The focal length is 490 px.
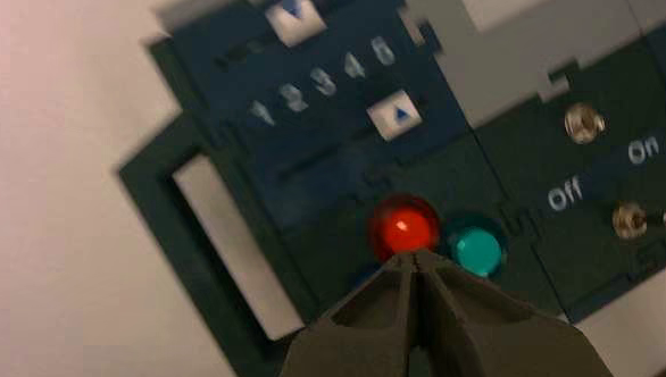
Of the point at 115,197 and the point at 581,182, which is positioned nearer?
the point at 581,182

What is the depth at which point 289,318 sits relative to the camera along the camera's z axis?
1.002ft

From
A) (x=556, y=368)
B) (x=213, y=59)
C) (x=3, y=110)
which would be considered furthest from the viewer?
(x=3, y=110)

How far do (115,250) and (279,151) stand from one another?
144mm

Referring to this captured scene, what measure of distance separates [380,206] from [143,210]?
101mm

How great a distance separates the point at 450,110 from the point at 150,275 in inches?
7.93

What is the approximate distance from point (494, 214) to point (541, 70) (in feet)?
0.23

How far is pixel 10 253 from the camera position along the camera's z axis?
30.1 centimetres

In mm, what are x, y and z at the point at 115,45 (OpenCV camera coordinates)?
(-125, -83, 298)

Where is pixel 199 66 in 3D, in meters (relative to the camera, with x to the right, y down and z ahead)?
(-0.056, -0.052, 0.215)

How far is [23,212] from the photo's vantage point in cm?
30.0

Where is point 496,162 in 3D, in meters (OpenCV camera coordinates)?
(0.076, -0.012, 0.222)

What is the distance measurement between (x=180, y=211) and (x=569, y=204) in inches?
7.01

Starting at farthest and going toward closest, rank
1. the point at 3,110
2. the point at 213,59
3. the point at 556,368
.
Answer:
1. the point at 3,110
2. the point at 213,59
3. the point at 556,368

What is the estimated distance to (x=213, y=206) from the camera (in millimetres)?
299

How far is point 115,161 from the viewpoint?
0.30 meters

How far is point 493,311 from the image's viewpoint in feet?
0.30

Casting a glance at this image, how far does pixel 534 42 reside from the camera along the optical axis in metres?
0.22

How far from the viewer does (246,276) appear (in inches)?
11.93

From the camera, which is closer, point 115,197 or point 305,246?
point 305,246

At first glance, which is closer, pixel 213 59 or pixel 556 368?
pixel 556 368

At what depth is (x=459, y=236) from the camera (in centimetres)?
21.7

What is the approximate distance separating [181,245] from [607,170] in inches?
7.85
